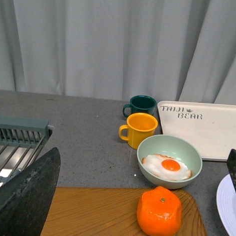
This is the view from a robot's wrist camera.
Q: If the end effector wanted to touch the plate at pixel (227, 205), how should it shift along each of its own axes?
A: About 173 millimeters to the right, 244 millimeters down and 148 millimeters forward.
